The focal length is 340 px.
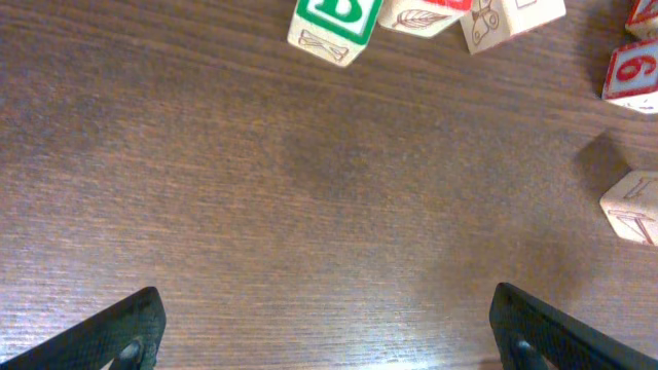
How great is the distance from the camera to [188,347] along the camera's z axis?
0.502 feet

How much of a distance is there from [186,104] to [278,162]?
4.7 centimetres

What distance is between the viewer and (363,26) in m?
0.126

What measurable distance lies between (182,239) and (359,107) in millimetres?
102

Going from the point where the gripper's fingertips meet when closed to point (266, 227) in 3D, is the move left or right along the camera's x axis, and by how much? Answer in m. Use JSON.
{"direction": "left", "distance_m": 0.029}

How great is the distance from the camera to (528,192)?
184 mm

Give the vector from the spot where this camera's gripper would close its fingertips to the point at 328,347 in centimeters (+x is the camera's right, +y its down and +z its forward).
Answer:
(0.0, 4.8, 7.2)

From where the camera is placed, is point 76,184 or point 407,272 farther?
point 407,272

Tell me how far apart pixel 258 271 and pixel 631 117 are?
0.229 metres

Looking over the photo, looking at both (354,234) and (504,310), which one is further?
(354,234)

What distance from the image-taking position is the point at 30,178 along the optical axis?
13.5 centimetres

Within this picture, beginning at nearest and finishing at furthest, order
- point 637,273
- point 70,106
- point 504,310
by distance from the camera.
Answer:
point 504,310, point 70,106, point 637,273

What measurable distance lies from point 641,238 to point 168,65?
0.261 metres

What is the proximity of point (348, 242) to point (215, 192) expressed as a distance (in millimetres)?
67

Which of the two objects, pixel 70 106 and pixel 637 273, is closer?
pixel 70 106

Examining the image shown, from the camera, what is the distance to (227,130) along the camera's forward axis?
14.9 centimetres

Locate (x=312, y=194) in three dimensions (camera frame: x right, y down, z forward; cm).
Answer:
(-0.9, 0.4, 15.9)

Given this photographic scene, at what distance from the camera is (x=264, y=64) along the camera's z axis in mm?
150

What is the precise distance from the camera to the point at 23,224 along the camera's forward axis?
5.33 inches

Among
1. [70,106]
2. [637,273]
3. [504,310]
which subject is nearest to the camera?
[504,310]

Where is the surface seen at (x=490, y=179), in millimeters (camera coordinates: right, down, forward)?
(86, -3, 178)

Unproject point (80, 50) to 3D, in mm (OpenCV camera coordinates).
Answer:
(-102, -55, 135)

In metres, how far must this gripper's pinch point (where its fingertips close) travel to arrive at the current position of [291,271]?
0.068

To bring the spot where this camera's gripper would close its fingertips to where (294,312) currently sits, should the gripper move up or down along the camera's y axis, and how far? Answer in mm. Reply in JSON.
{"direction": "down", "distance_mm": 28}

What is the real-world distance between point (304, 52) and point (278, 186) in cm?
6.3

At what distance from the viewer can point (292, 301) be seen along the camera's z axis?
0.529 ft

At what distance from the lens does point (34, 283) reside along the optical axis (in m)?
0.138
